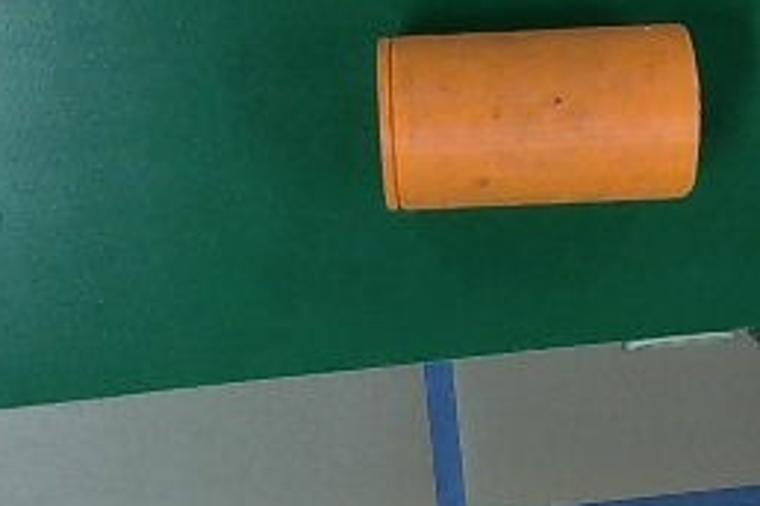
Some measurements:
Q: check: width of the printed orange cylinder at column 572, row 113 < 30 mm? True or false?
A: False.
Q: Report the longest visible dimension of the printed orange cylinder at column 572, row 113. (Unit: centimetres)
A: 8.0 cm.
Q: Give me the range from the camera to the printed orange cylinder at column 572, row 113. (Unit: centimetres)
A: 34.6 cm.
